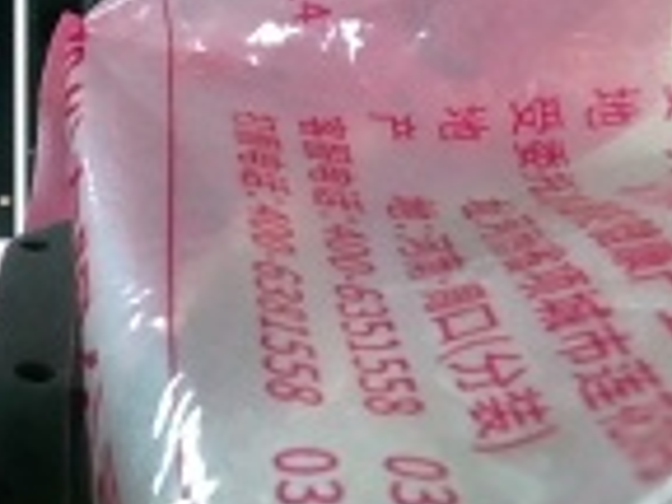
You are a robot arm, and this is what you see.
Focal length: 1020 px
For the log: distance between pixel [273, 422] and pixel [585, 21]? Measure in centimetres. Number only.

12.1

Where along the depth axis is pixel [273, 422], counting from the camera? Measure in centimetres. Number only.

9.0

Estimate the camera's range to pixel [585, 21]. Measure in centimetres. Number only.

18.6

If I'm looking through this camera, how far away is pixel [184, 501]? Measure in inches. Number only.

3.3

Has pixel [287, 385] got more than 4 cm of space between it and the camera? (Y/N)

Y.

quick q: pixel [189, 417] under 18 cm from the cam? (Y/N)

Y.

